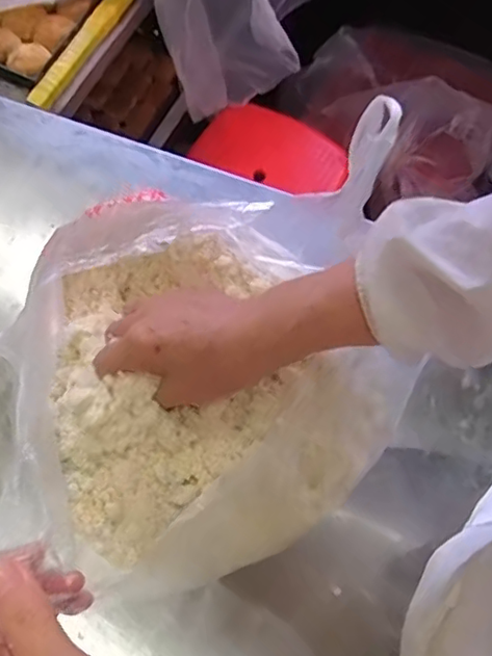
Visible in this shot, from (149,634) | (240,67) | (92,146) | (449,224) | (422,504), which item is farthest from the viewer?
(240,67)

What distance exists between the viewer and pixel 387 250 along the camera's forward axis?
1.083 ft

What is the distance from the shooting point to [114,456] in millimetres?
424

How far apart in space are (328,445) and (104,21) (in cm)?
73.4

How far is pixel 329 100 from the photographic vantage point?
4.454 feet

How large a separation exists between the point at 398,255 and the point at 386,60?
3.736 feet

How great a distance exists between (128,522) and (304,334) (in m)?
0.19

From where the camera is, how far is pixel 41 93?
82.4 centimetres

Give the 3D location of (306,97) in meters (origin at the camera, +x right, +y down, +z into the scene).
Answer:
(0.130, -0.504, 1.351)

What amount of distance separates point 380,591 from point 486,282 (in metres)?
0.40

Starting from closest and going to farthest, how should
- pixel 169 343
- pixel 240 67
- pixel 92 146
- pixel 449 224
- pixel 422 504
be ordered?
pixel 449 224
pixel 169 343
pixel 422 504
pixel 92 146
pixel 240 67

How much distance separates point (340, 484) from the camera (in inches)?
17.95

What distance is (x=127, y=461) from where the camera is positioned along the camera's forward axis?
0.42 m

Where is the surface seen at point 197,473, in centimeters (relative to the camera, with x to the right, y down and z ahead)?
(-3.6, 10.5, 43.8)

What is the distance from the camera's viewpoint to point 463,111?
1220 millimetres

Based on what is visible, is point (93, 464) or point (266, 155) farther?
point (266, 155)

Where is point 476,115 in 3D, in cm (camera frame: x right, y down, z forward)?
(44.3, -40.9, 121.5)

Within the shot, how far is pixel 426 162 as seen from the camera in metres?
1.22

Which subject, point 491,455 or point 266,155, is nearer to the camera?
point 491,455

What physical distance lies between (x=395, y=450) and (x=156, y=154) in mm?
456

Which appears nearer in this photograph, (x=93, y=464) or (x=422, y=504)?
(x=93, y=464)

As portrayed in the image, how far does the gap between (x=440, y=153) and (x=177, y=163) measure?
66.5cm

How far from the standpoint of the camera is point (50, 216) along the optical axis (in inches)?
29.17
